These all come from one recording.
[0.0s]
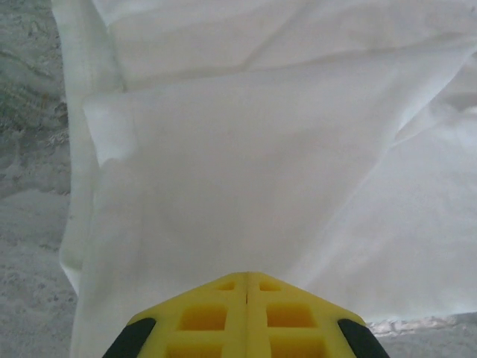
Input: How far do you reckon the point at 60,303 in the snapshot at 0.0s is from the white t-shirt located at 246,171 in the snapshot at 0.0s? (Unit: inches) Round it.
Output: About 5 in
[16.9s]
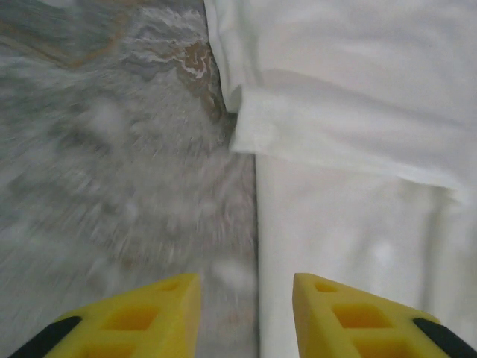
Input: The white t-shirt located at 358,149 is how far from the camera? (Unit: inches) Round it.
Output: About 8 in
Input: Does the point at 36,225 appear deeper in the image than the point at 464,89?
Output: No
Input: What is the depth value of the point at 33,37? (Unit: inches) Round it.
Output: About 5 in
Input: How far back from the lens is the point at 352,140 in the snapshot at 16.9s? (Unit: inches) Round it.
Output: About 8 in
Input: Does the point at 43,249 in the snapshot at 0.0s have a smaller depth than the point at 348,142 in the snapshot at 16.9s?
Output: Yes
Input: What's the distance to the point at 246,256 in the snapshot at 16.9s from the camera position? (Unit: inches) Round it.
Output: About 7 in
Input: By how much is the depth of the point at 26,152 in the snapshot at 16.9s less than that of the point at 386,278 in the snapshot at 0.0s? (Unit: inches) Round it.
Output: 1 in
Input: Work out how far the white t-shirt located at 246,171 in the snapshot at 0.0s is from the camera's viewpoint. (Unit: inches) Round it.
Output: About 6 in
